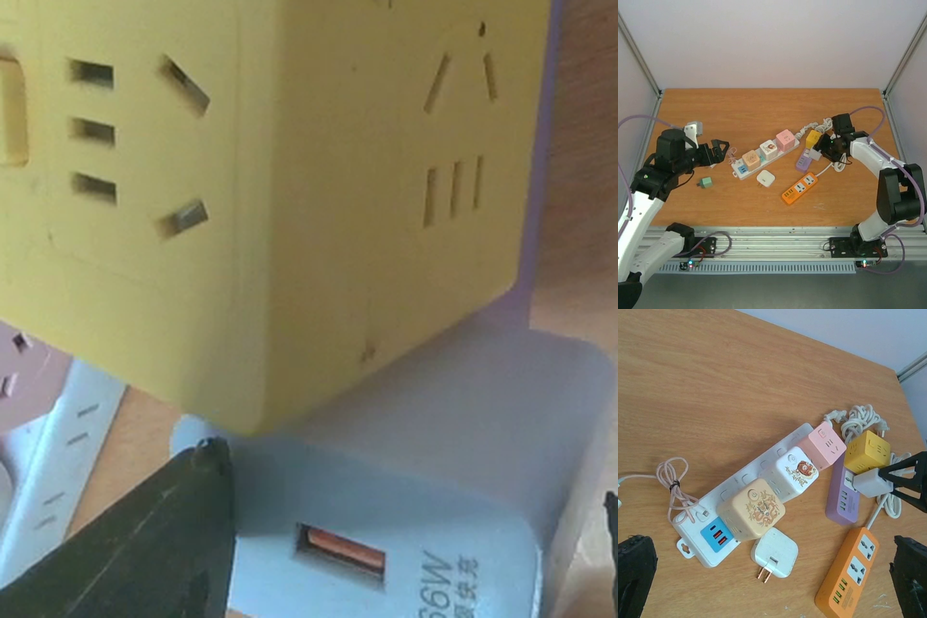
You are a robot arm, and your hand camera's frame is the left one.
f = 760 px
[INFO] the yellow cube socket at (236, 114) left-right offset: Left: 1.8cm.
